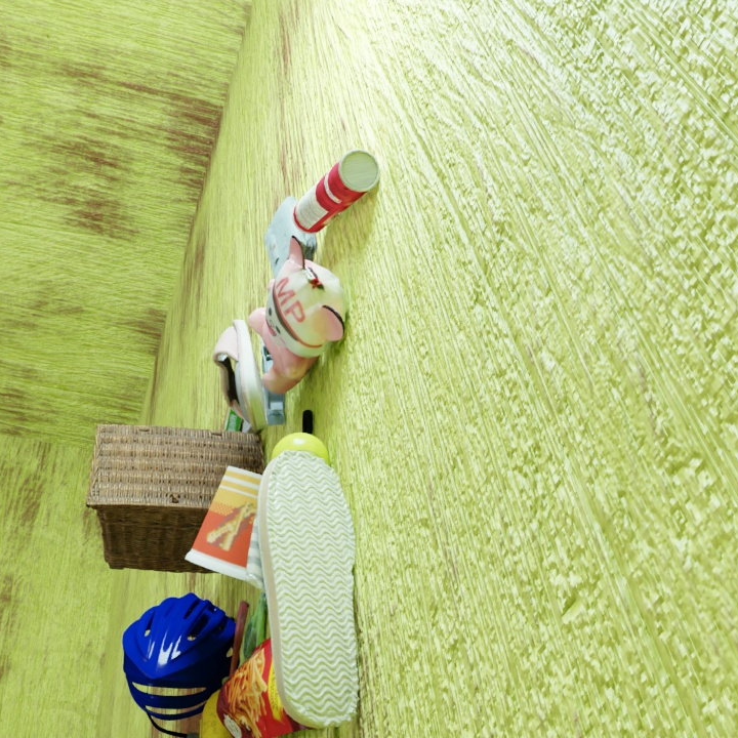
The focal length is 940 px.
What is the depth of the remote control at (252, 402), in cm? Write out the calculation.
Edge pixels: (250, 374), (255, 431)
True size across the line of sight ≈ 8.8 cm
Size in pixels = √((255 − 250)² + (431 − 374)²) = 57 px
Distance = focal length × true size / size in pixels = 940 × 8.8 / 57 = 145.1 cm
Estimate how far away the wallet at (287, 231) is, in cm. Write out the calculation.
Edge pixels: (292, 196), (272, 275)
True size across the line of sight ≈ 12.1 cm
Size in pixels = √((292 − 272)² + (275 − 196)²) = 81 px
Distance = focal length × true size / size in pixels = 940 × 12.1 / 81 = 140.4 cm
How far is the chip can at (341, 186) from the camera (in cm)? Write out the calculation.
Edge pixels: (294, 223), (375, 158)
True size across the line of sight ≈ 12.9 cm
Size in pixels = √((375 − 294)² + (223 − 158)²) = 104 px
Distance = focal length × true size / size in pixels = 940 × 12.9 / 104 = 116.6 cm
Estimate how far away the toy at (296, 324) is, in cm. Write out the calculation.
Edge pixels: (328, 269), (264, 386)
True size across the line of sight ≈ 16.4 cm
Size in pixels = √((328 − 264)² + (386 − 269)²) = 133 px
Distance = focal length × true size / size in pixels = 940 × 16.4 / 133 = 115.9 cm
